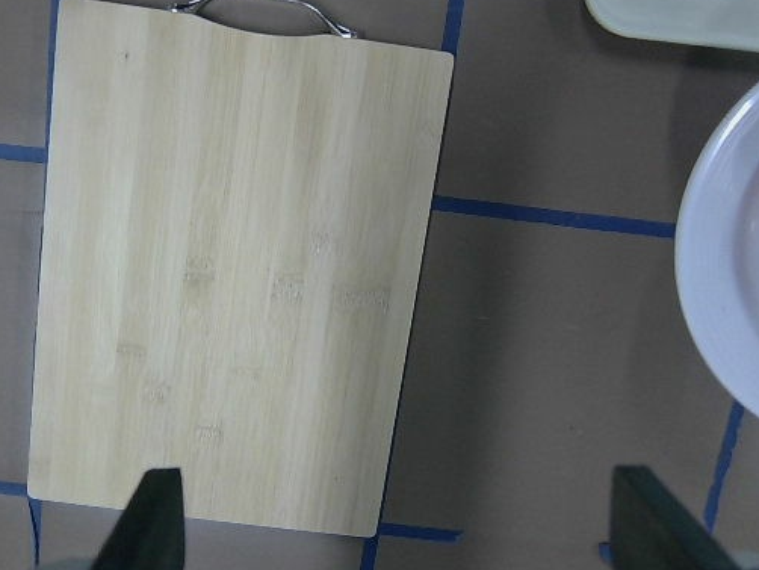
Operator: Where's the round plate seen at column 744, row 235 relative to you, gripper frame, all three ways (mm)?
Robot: 242 millimeters to the right, then 25 millimeters up, then 287 millimeters forward
